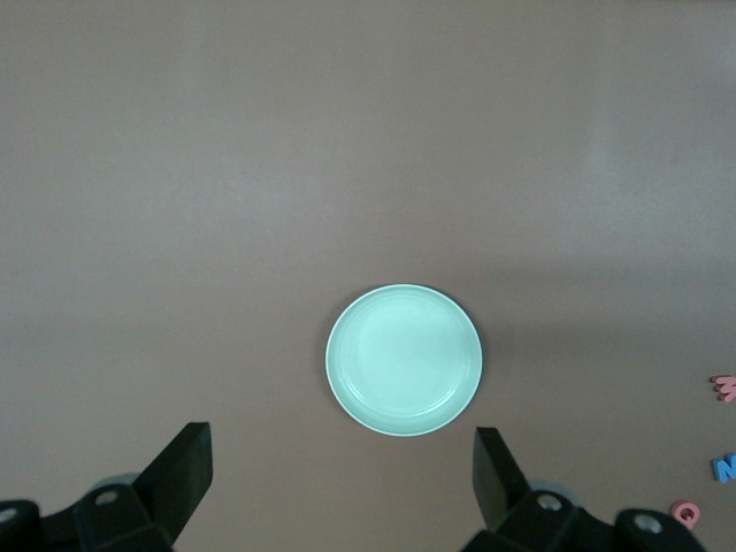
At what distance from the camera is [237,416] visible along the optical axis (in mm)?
608

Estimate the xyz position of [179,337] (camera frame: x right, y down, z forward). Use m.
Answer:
(-0.258, 0.076, 0.598)

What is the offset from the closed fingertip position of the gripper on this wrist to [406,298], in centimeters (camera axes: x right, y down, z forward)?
(5.5, -4.0, 41.4)

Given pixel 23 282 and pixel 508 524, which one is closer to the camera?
pixel 508 524

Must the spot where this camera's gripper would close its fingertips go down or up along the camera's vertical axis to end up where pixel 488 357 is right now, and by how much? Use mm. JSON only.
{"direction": "down", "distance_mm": 39}

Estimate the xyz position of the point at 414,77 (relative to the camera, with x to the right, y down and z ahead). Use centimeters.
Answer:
(5.4, -25.4, 55.5)

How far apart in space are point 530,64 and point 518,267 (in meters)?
0.253

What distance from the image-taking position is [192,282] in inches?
23.23

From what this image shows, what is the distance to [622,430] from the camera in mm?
597

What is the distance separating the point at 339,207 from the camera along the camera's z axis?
0.575 meters

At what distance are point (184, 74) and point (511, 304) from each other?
0.513 metres

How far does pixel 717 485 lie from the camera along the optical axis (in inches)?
23.71

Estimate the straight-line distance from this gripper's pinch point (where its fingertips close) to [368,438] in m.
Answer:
0.468

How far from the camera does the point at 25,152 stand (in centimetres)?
57.6

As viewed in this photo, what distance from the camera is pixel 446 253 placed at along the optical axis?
1.895ft

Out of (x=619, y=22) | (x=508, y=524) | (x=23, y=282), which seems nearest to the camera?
(x=508, y=524)

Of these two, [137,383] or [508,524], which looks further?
[137,383]

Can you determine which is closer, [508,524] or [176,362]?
[508,524]

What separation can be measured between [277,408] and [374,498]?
0.184 meters

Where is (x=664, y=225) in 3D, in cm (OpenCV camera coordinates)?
(37.5, -7.0, 56.7)

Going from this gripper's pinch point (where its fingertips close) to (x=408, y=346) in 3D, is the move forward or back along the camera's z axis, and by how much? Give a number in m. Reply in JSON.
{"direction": "forward", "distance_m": 0.423}

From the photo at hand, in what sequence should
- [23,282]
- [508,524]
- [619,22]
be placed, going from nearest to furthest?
1. [508,524]
2. [619,22]
3. [23,282]

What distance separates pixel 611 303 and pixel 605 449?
201 mm

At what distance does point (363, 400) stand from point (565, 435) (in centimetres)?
27.7

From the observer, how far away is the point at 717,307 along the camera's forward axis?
0.577 meters

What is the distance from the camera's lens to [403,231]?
57.6cm

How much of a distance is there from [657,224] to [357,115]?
0.408 meters
